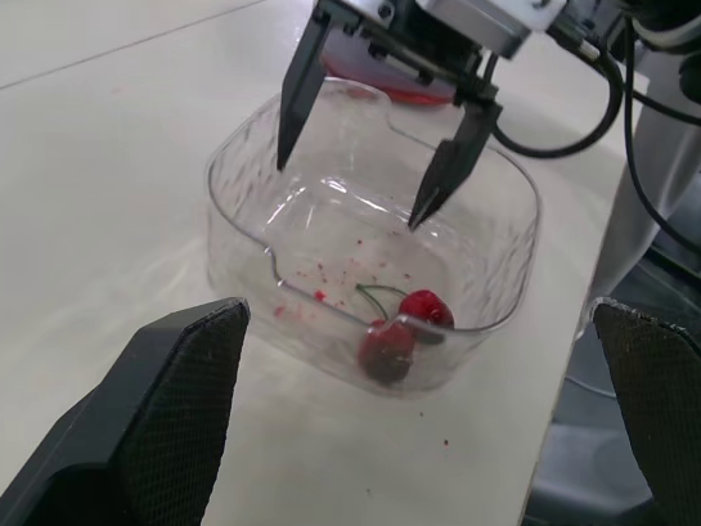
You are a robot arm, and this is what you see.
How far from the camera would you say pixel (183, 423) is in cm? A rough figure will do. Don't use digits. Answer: seven centimetres
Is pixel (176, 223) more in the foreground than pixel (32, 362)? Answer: nope
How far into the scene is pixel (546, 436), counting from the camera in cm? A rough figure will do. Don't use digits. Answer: twenty-seven centimetres
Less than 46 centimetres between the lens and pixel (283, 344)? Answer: yep
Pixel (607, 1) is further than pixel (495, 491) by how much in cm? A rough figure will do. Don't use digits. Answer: five centimetres
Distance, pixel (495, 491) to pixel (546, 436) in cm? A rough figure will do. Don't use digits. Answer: five centimetres
